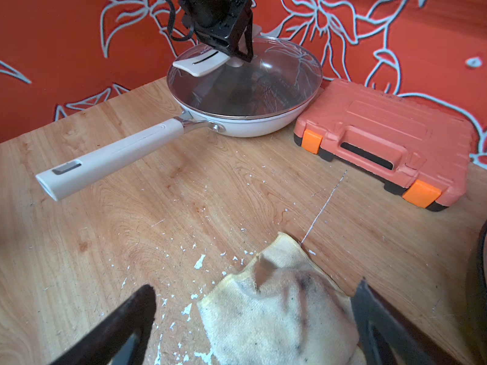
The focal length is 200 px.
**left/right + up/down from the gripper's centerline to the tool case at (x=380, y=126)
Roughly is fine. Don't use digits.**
Right: twenty-two centimetres; up: zero centimetres.

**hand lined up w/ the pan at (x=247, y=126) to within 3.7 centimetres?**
Yes.

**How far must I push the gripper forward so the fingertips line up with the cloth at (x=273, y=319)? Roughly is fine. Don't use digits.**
Eight centimetres.

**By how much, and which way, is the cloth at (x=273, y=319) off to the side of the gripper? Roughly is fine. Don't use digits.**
Right: two centimetres.

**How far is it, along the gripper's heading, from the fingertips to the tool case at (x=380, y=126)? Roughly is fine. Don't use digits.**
Thirty centimetres.

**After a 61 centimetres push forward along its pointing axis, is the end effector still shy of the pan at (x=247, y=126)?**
No.

